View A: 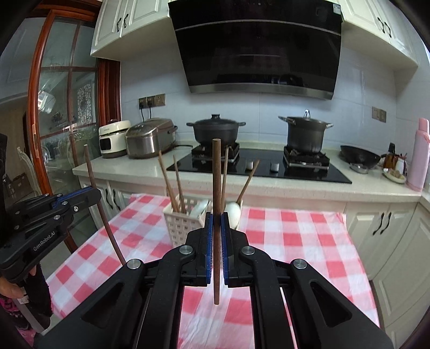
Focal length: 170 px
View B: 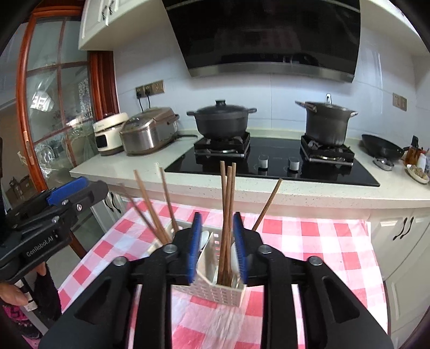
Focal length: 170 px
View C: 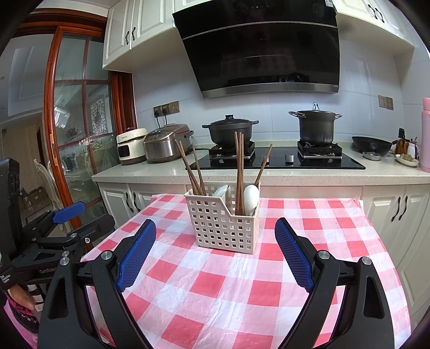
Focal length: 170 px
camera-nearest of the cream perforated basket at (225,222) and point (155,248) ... the cream perforated basket at (225,222)
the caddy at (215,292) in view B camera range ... 8.6 in
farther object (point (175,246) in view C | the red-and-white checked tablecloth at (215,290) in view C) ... point (175,246) in view C
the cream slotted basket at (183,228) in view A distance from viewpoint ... 12.5 in
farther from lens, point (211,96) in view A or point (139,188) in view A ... point (211,96) in view A
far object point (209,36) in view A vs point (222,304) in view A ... point (209,36) in view A
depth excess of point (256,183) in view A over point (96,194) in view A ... 15.7 in
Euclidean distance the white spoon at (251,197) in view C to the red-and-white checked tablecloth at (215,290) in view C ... 8.0 in
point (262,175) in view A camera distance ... 23.9 in
